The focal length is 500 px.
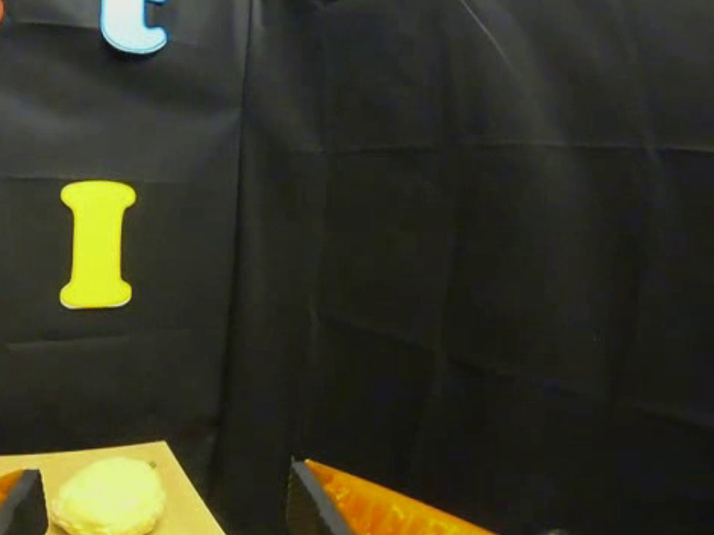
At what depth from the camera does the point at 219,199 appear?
3.592 feet

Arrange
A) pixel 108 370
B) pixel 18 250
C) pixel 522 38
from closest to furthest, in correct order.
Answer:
pixel 522 38
pixel 18 250
pixel 108 370

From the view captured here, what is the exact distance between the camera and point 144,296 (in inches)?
39.52

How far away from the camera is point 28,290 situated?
2.692ft

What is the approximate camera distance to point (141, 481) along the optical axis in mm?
612

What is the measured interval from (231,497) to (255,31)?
138.2 centimetres

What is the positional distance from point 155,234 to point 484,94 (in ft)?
2.459

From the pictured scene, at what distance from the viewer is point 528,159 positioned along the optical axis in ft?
2.296

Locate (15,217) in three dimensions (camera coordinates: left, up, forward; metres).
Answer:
(0.661, 0.115, 0.785)

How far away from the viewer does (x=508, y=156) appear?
72.0 centimetres

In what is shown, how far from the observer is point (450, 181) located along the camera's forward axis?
78.8 centimetres

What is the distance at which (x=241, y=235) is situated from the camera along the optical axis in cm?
112.8

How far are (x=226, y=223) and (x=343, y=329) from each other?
41.7 cm

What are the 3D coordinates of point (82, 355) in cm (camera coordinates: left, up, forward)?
(58.0, -22.7, 92.0)

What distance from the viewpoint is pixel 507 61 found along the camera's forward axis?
69.9 centimetres

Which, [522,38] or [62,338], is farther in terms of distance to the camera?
[62,338]

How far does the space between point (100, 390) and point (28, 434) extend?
211mm

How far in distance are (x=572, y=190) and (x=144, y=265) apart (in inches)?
33.96

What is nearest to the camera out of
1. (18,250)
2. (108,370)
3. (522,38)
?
(522,38)

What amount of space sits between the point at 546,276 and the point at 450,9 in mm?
512

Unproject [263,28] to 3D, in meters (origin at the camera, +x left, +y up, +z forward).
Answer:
(0.182, 0.671, 1.071)

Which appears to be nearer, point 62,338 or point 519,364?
point 519,364

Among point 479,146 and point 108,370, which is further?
point 108,370
